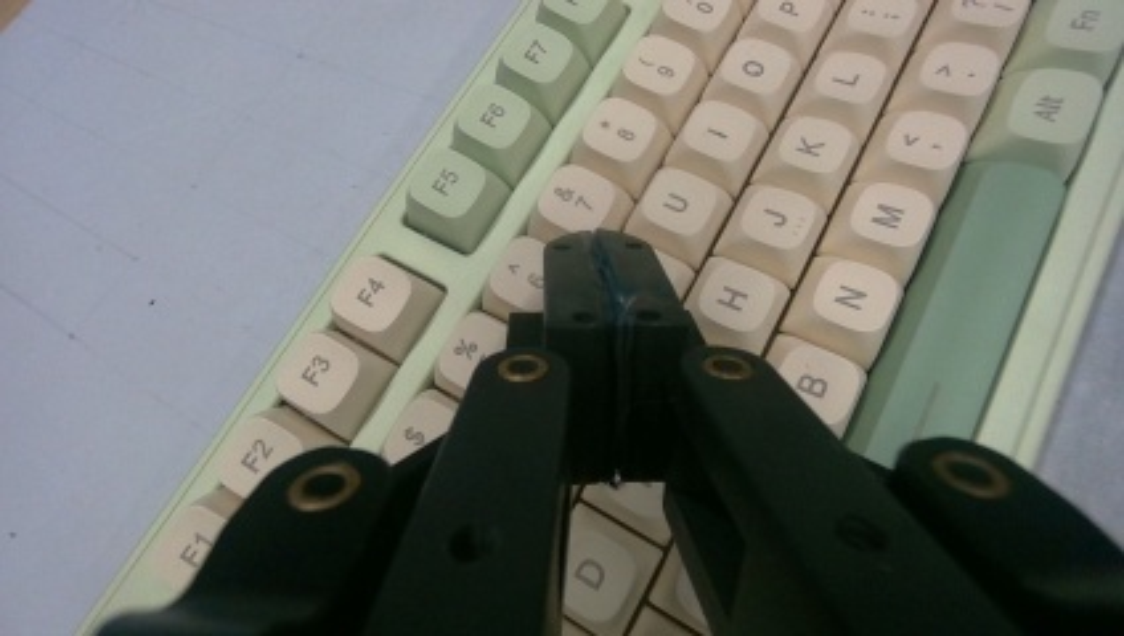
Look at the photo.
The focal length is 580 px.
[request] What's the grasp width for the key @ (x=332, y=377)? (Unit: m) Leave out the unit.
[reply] 0.019
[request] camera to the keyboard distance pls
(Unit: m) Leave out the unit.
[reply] 0.119
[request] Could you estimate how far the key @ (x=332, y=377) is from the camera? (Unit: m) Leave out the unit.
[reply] 0.113
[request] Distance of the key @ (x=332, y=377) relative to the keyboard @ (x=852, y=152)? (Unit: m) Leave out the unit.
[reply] 0.115
